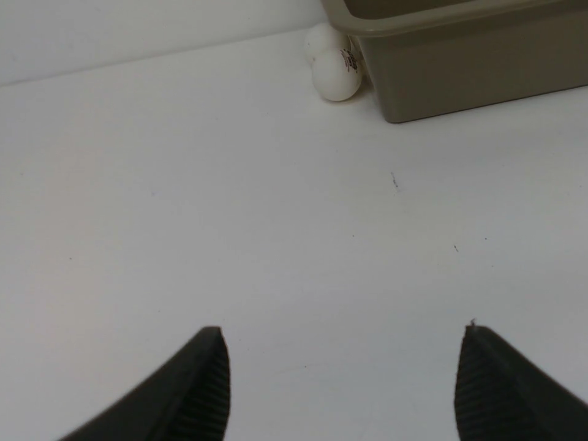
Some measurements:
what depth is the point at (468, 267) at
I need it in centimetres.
approx. 31.2 cm
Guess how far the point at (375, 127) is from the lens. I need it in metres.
approx. 0.424 m
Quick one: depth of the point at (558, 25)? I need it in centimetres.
approx. 35.4 cm
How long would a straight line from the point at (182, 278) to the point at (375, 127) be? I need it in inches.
approx. 7.4 in
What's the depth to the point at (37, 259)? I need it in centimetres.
approx. 38.2 cm
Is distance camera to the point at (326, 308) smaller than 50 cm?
yes
